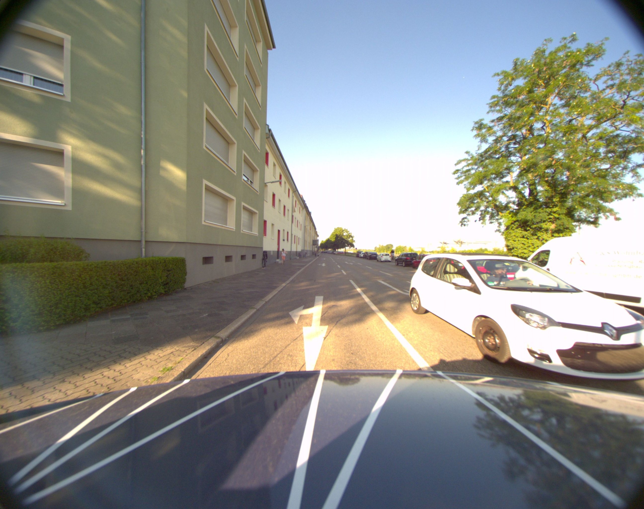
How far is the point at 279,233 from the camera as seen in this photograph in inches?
986

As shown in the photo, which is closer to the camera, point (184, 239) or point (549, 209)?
point (184, 239)

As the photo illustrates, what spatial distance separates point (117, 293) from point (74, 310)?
95 centimetres

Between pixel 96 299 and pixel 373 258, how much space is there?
42817mm

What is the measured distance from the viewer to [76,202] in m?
6.14

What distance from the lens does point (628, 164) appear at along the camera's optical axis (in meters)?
15.4

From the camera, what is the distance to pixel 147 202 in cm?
701

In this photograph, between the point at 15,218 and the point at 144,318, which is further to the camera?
the point at 15,218

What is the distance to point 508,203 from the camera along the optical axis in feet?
65.0

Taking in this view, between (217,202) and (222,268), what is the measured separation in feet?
10.0

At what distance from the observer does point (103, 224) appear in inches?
255

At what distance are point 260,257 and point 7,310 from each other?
43.9ft

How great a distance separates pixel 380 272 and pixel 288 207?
659 inches

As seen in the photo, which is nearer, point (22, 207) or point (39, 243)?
point (39, 243)

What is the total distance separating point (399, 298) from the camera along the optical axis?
7872 mm

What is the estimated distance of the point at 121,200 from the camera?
21.9 feet

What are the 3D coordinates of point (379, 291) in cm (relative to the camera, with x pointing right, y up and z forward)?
(226, -141, 913)

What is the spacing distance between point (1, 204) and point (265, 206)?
1375cm

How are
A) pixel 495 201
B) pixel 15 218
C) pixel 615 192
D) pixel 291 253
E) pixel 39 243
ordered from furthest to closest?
1. pixel 291 253
2. pixel 495 201
3. pixel 615 192
4. pixel 15 218
5. pixel 39 243

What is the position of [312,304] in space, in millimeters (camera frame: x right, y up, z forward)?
(-319, -1473, 7025)

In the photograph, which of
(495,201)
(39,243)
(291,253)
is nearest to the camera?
(39,243)

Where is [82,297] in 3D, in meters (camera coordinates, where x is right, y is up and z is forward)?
(-4.48, -0.75, 4.20)

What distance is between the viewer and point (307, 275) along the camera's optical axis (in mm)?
14803
